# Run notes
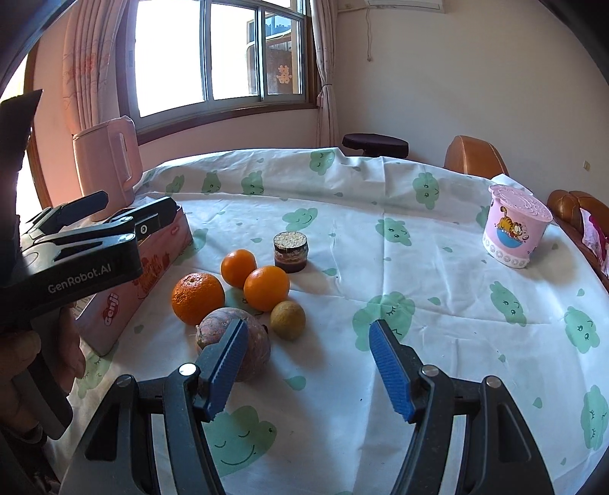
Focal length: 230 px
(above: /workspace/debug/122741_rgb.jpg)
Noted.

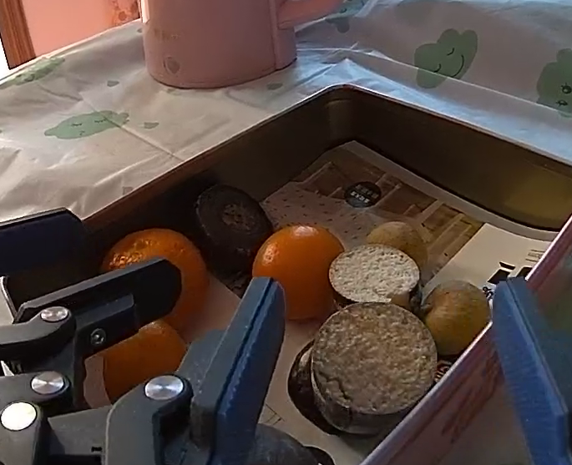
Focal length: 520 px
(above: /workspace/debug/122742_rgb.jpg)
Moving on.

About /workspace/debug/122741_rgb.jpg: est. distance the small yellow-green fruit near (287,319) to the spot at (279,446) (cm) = 8.8
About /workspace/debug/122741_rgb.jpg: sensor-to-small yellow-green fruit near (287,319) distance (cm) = 16.1
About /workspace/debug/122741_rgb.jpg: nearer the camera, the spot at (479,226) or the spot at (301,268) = spot at (301,268)
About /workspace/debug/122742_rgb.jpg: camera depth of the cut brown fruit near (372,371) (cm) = 12.6
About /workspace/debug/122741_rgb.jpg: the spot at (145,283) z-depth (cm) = 20.1
